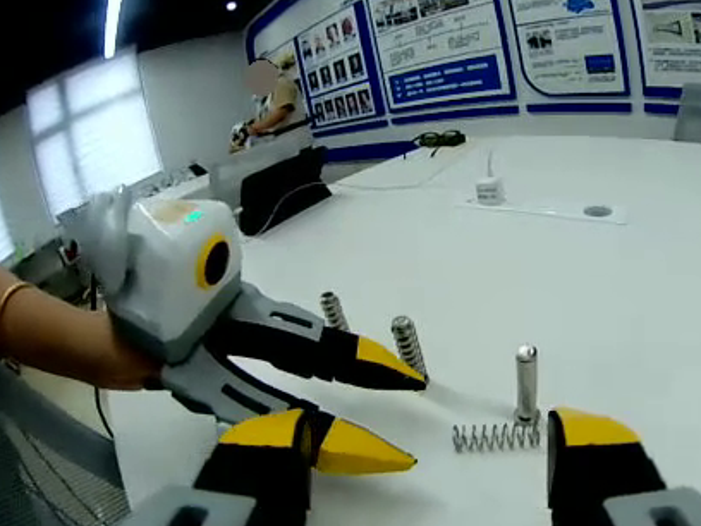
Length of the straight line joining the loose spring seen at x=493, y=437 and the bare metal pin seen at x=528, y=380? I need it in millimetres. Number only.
45
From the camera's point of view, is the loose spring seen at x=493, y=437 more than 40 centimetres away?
no
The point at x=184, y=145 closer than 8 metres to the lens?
yes
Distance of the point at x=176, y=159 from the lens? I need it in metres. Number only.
4.187
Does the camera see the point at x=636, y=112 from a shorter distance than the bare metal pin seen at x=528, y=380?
no
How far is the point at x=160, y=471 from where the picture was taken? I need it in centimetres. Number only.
22.4
